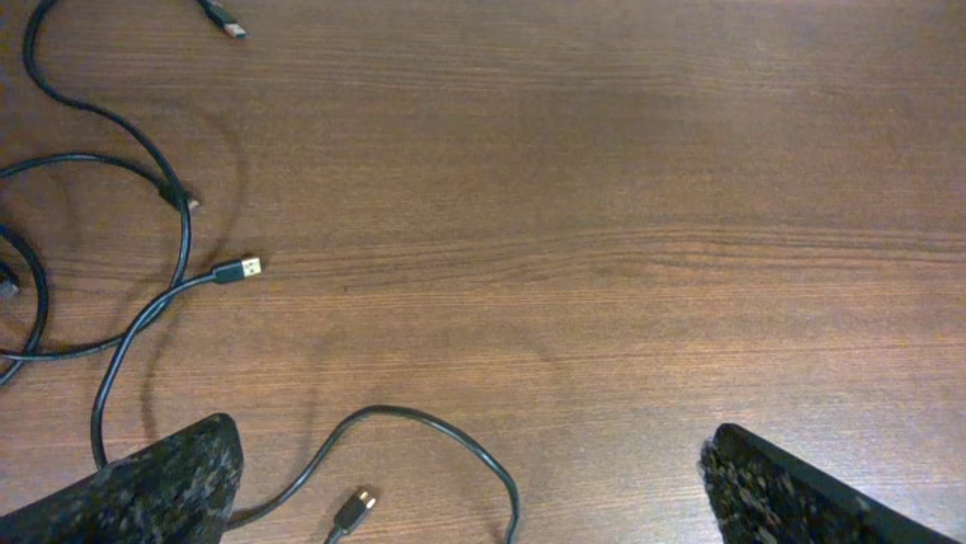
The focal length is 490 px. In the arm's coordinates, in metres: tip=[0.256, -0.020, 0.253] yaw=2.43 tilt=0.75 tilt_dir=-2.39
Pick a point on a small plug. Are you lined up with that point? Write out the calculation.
Small plug: pixel (353, 513)
Spot straight below the gripper: (445, 424)
Offset right in the picture ~ -0.059 m
Offset up in the picture ~ -0.056 m
Picture right, in the arm's axes = (cos(yaw), sin(yaw)) = (cos(2.43), sin(2.43)) = (-0.757, 0.653)
Picture up, in the arm's axes = (-sin(yaw), cos(yaw)) = (-0.653, -0.757)
Move = offset right * picture right + offset up * picture up = -0.059 * (-0.757, 0.653) + (-0.056) * (-0.653, -0.757) = (0.081, 0.004) m
New position = tip + move = (0.256, -0.020) + (0.081, 0.004) = (0.337, -0.016) m
Distance to move = sqrt(0.081**2 + 0.004**2) = 0.081 m
Lined up (within 0.02 m)? 0.081 >= 0.02, so no
